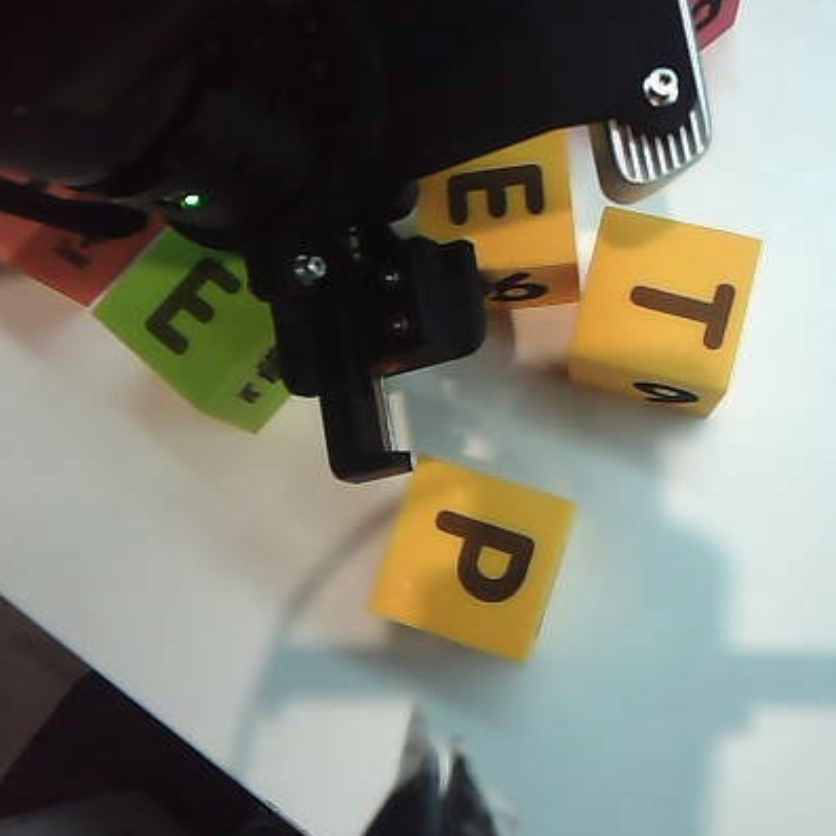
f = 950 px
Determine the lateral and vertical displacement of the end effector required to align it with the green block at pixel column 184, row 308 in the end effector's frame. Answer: 10.6 centimetres left, then 5.2 centimetres down
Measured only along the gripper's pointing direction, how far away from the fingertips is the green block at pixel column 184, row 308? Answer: 21.3 centimetres
